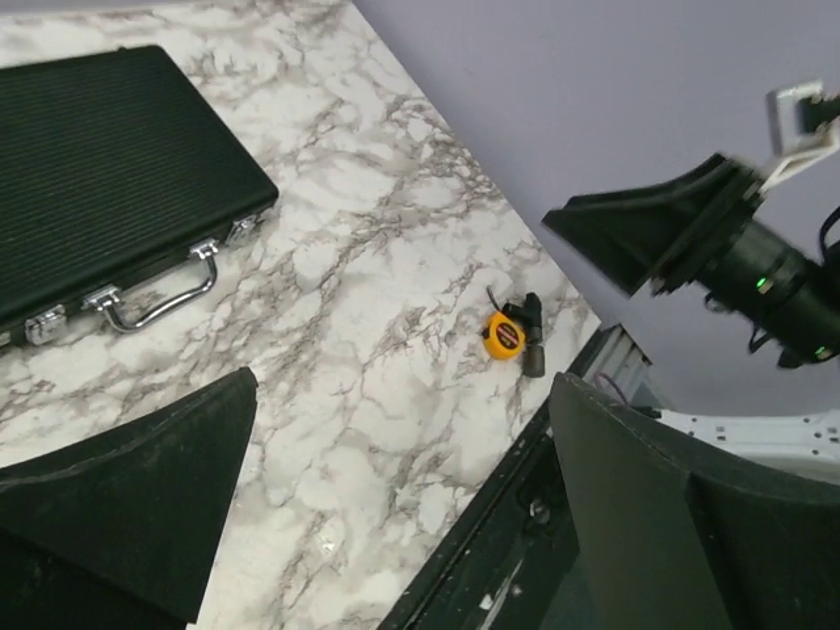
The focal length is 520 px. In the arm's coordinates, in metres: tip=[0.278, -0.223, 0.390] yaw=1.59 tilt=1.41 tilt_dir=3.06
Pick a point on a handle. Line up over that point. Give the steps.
Handle: pixel (106, 302)
Where the gripper would land: (180, 530)
Error right in the image ≈ -0.103 m
Error up in the image ≈ 0.173 m
Image right, in the arm's axes = (cos(yaw), sin(yaw)) = (cos(1.59), sin(1.59)) = (-0.019, 1.000)
Image up, in the arm's axes = (-sin(yaw), cos(yaw)) = (-1.000, -0.019)
Move = error right * image right + error up * image up = -0.103 * (-0.019, 1.000) + 0.173 * (-1.000, -0.019) = (-0.171, -0.106) m
New position = tip + move = (0.278, -0.223) + (-0.171, -0.106) = (0.107, -0.329) m
Distance to move = sqrt((-0.171)^2 + (-0.106)^2) = 0.201 m
Lined up before moving (within 0.02 m)? 0.201 >= 0.02, so no
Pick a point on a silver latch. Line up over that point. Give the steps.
Silver latch: pixel (45, 327)
Where the gripper would land: (180, 530)
Error right in the image ≈ -0.136 m
Error up in the image ≈ 0.137 m
Image right, in the arm's axes = (cos(yaw), sin(yaw)) = (cos(1.59), sin(1.59)) = (-0.019, 1.000)
Image up, in the arm's axes = (-sin(yaw), cos(yaw)) = (-1.000, -0.019)
Move = error right * image right + error up * image up = -0.136 * (-0.019, 1.000) + 0.137 * (-1.000, -0.019) = (-0.134, -0.139) m
New position = tip + move = (0.278, -0.223) + (-0.134, -0.139) = (0.144, -0.362) m
Distance to move = sqrt((-0.134)^2 + (-0.139)^2) = 0.193 m
Lined up before moving (within 0.02 m)? 0.193 >= 0.02, so no
